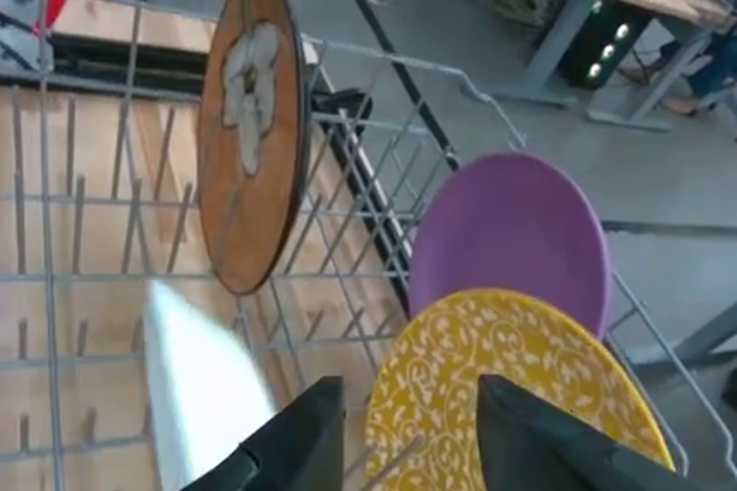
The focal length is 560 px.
How far would the fingers have to move in a straight line to touch the brown plate @ [249, 198] in centimetres?
Roughly 31.9 cm.
how far left-right is the purple plate @ [509, 234] relative to the hand
(Unit: centimetres)
It's 8.6 cm right.
Tell me the distance from the camera to the purple plate @ [509, 234]. (Unit: centimetres)
About 41.2 cm.
